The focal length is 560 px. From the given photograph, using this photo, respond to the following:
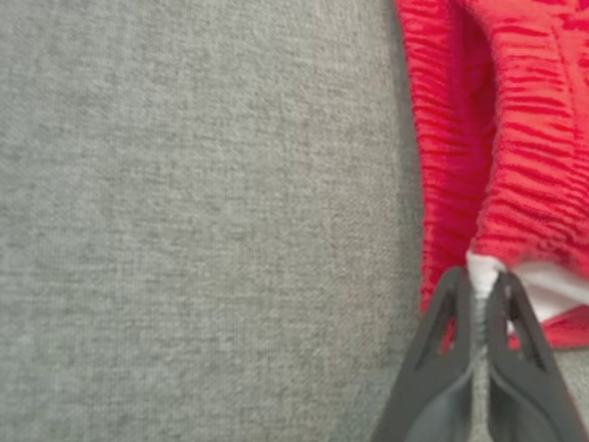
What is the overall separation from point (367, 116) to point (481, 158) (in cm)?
2.9

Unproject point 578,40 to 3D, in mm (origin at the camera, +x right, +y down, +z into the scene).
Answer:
(77, -52, 143)

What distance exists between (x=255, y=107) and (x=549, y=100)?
0.217ft

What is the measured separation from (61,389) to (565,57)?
132 mm

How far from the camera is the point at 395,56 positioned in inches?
5.55

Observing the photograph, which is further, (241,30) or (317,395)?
(241,30)

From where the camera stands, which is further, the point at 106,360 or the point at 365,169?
the point at 365,169

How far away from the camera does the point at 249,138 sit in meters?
0.122

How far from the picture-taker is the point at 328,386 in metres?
0.105

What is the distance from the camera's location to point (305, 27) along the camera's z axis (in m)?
0.137

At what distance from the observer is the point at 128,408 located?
9.9cm

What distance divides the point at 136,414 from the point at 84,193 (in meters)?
0.040

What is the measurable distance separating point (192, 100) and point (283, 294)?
0.044 m

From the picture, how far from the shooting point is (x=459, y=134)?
13.2 cm

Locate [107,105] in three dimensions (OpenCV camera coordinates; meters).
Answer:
(-0.034, -0.021, 0.119)

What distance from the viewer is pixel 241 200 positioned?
0.380 feet

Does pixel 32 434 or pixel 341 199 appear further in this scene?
pixel 341 199

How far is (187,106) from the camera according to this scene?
0.400ft

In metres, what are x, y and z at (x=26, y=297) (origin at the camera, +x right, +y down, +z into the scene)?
(-0.042, 0.013, 0.103)

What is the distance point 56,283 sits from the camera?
10.4 cm

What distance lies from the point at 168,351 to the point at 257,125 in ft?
0.160
